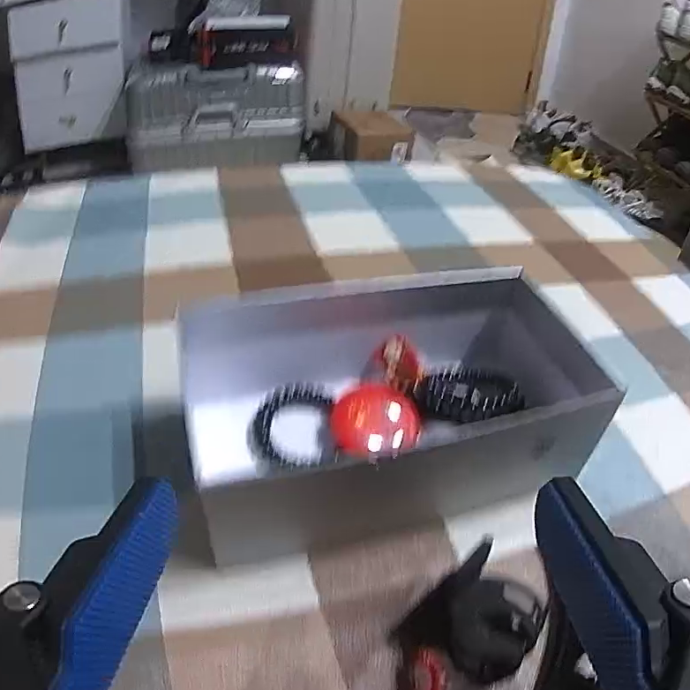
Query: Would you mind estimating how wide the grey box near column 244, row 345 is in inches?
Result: About 4.5 in
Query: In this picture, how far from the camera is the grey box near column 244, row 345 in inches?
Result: About 10.0 in
